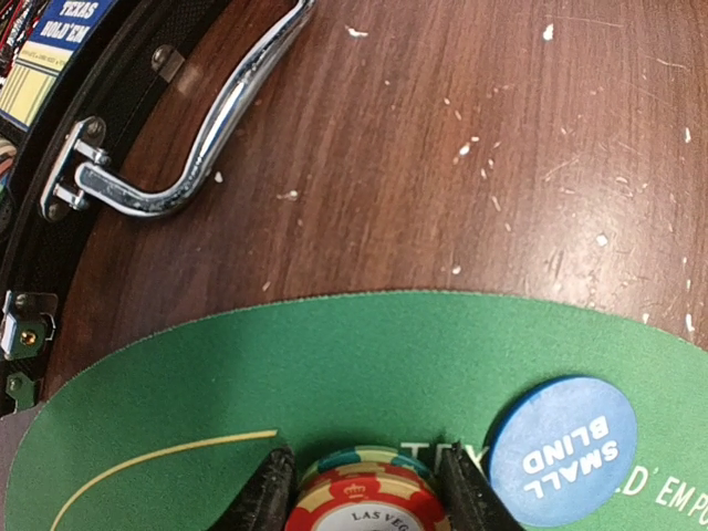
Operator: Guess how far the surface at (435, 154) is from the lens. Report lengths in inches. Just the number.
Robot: 4.0
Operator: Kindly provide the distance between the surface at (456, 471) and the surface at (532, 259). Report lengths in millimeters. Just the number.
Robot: 60
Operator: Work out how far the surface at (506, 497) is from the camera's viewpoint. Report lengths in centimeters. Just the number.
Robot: 8.8
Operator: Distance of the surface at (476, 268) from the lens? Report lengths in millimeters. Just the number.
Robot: 99
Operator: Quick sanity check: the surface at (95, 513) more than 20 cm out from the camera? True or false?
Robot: False
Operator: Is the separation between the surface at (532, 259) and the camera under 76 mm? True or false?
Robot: False
